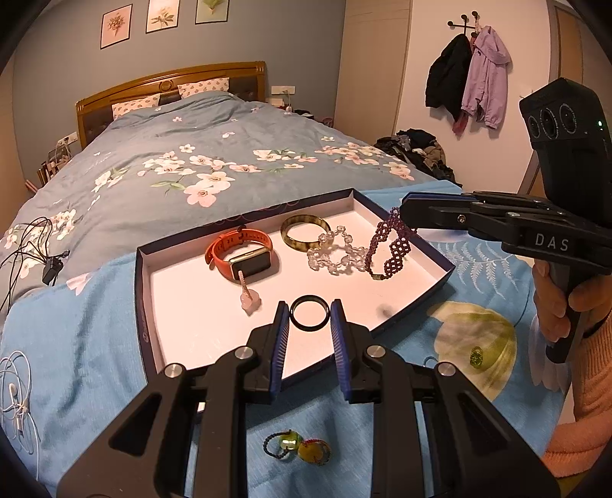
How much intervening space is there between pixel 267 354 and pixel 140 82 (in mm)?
2277

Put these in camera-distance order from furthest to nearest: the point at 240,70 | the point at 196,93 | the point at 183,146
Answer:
1. the point at 240,70
2. the point at 196,93
3. the point at 183,146

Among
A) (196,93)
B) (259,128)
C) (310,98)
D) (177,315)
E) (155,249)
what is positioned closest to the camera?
(177,315)

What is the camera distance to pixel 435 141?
143.1 cm

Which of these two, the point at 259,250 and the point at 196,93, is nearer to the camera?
the point at 259,250

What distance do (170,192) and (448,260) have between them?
0.513 meters

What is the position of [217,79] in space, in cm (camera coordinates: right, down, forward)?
(-75.1, -138.5, 147.7)

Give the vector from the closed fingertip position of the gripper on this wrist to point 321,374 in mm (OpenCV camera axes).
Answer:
(10, 63, 33)

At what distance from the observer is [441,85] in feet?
3.628

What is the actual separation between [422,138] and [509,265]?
1516 mm

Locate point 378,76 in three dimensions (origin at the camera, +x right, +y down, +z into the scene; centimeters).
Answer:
(63.5, -155.8, 166.3)

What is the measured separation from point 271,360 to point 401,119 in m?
2.110

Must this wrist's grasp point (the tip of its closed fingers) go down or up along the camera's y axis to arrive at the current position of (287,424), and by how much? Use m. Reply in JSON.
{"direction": "down", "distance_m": 0.089}

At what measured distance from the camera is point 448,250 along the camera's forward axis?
0.294m

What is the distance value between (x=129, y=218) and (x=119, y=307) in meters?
0.278

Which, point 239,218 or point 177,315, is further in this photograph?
point 239,218

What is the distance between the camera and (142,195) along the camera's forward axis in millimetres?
414

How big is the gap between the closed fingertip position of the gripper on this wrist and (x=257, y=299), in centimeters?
9.3

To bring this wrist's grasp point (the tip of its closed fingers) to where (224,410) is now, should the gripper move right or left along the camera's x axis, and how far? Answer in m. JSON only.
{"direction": "left", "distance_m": 0.023}

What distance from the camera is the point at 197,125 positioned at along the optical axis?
45.25 inches

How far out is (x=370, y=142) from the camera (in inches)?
82.44

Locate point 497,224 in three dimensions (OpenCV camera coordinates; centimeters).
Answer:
(9.4, -1.1, 8.9)

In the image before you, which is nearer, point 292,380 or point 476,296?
point 292,380

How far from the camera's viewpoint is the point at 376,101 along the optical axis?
1813 mm

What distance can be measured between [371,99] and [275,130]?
1391 mm

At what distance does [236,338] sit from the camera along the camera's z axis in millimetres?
180

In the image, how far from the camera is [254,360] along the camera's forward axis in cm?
7.4
